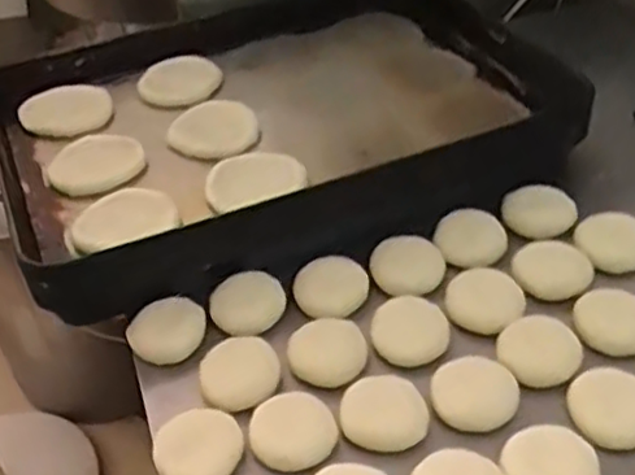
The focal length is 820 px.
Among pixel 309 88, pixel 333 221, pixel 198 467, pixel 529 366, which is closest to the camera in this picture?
pixel 198 467

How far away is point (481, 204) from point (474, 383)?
0.751 feet

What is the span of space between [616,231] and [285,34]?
1.665 feet

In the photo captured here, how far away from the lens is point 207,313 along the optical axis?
733 mm

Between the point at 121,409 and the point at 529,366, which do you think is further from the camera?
the point at 121,409

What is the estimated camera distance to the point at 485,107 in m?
0.94

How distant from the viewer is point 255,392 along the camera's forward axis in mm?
694

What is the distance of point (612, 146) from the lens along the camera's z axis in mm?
936

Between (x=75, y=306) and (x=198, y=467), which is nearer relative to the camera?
(x=198, y=467)

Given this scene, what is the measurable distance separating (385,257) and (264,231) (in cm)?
11.8

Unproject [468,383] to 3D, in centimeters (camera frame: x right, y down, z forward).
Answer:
(12.3, 12.0, 67.2)

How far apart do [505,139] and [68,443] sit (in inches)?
45.39

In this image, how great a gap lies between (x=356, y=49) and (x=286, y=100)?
131 mm

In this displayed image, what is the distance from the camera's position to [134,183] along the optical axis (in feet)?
2.81

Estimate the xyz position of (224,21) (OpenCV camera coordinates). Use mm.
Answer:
(-119, -276, 1042)

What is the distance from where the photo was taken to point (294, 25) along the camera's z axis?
1.09 m

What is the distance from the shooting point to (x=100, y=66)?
40.36 inches

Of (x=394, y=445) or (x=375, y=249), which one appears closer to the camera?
(x=394, y=445)

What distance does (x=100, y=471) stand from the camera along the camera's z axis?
1539 millimetres

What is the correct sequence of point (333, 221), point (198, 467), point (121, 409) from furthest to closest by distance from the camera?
1. point (121, 409)
2. point (333, 221)
3. point (198, 467)

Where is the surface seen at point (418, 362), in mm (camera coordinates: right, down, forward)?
(87, 108, 705)

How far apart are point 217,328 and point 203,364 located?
0.04m

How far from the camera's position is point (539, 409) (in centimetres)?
67.2
